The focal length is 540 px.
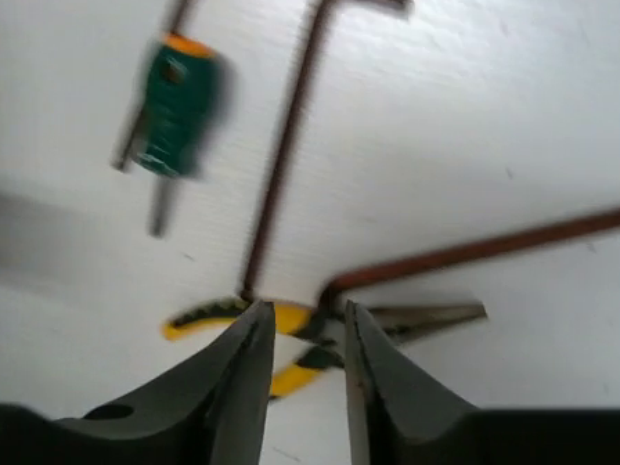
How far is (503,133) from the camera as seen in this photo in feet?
0.793

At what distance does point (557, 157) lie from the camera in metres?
0.240

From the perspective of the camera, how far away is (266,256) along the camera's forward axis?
0.911 ft

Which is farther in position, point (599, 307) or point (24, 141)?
point (24, 141)

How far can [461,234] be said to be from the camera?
0.256 metres

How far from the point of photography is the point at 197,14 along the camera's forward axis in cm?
25.5

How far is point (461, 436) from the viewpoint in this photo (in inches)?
1.46

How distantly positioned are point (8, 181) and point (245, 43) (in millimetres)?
150

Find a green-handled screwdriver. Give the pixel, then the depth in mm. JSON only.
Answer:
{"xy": [175, 114], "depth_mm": 240}

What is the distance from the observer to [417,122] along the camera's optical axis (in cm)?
24.8

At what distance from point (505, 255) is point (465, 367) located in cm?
6.2

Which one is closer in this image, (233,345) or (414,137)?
(233,345)

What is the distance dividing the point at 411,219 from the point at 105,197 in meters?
0.158

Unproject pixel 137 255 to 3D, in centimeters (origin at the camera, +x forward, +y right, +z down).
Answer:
(29.2, -9.1, 1.2)

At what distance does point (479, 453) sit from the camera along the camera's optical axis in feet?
0.106

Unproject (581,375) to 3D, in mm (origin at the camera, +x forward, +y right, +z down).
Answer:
(262, 136, 72)

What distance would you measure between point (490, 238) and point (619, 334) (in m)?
0.079

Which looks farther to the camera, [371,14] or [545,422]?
[371,14]
